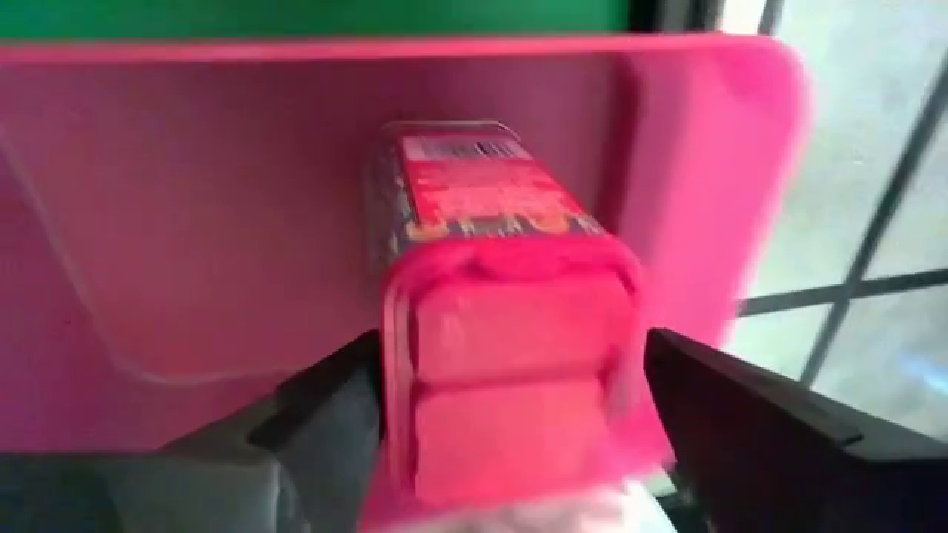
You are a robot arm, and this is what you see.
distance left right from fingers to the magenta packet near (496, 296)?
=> Approximately 0.8 centimetres to the left.
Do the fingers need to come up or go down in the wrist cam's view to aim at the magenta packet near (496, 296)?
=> Camera frame says up.
